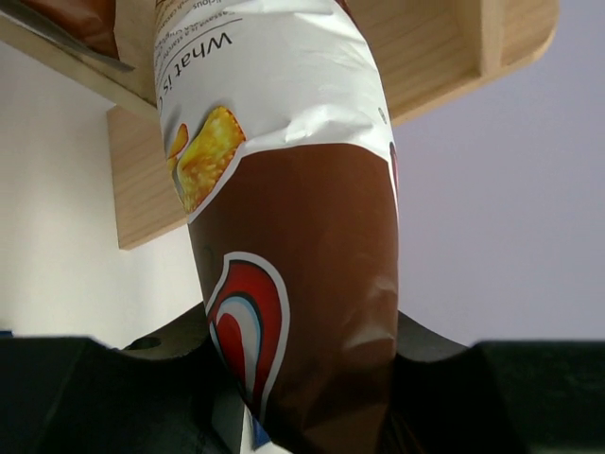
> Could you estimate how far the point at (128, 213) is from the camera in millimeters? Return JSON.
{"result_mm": 441}
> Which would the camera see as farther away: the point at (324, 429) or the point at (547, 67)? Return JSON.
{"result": "point at (547, 67)"}
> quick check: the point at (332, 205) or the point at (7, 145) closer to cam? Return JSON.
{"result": "point at (332, 205)"}
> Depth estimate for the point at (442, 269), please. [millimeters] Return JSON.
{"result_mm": 650}
